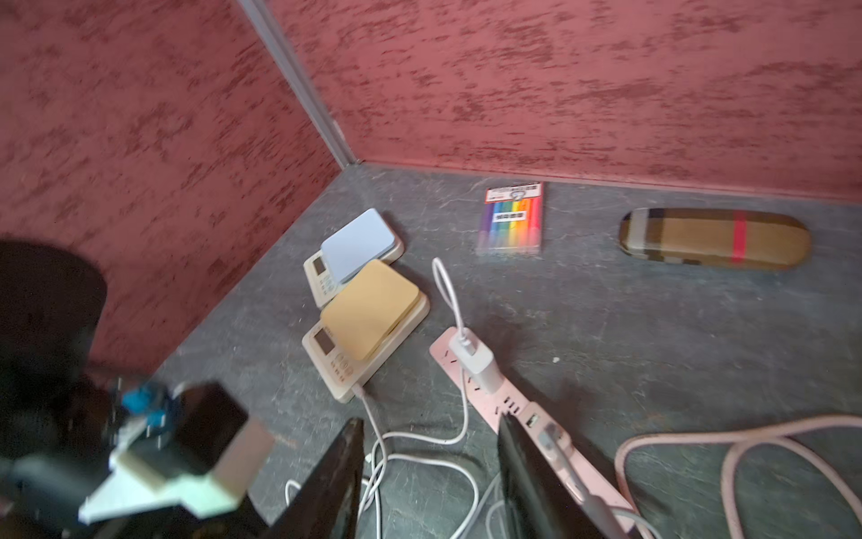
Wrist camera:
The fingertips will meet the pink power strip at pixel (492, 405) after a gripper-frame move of 6.7 cm right, 17.3 cm down and 15.7 cm forward.
